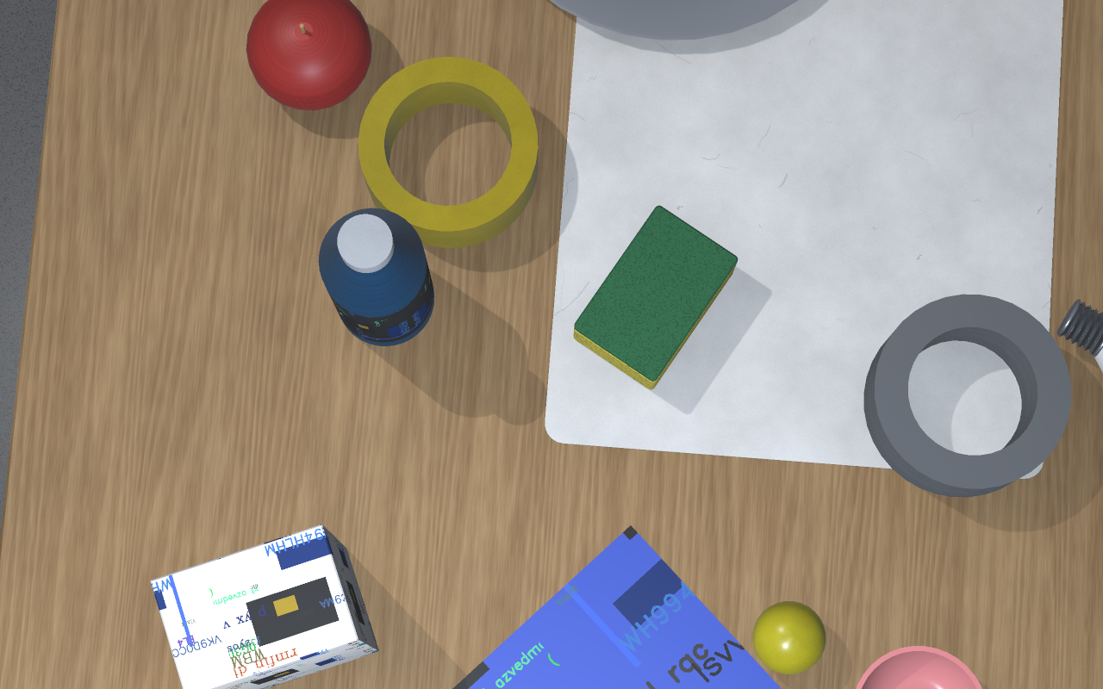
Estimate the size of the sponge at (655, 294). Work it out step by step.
True size ≈ 9.5 cm
Opposite edges: (609, 363), (699, 231)
Size in pixels = √((699 − 609)² + (363 − 231)²) = 160 px
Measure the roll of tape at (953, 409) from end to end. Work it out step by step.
True size ≈ 12.1 cm
Opposite edges: (894, 470), (1040, 323)
Size in pixels = √((1040 − 894)² + (470 − 323)²) = 207 px
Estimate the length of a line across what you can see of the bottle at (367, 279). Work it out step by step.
True size ≈ 5.7 cm
Opposite edges: (328, 291), (426, 263)
Size in pixels = √((426 − 328)² + (291 − 263)²) = 102 px
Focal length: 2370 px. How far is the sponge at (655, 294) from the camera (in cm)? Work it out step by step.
Distance from the camera = focal length × true size / size in pixels = 2370 × 9.5 / 160 = 140.7 cm
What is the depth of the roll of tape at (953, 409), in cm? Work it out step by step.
Distance from the camera = focal length × true size / size in pixels = 2370 × 12.1 / 207 = 138.5 cm
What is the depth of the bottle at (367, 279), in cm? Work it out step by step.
Distance from the camera = focal length × true size / size in pixels = 2370 × 5.7 / 102 = 132.4 cm
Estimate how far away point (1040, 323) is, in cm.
138.9
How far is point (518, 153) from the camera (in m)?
1.407
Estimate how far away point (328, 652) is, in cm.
127.0
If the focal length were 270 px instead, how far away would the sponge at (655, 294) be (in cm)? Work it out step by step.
Distance from the camera = focal length × true size / size in pixels = 270 × 9.5 / 160 = 16.0 cm
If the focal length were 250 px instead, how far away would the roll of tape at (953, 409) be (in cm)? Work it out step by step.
Distance from the camera = focal length × true size / size in pixels = 250 × 12.1 / 207 = 14.6 cm
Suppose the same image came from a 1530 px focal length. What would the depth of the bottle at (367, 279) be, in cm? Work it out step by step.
Distance from the camera = focal length × true size / size in pixels = 1530 × 5.7 / 102 = 85.5 cm
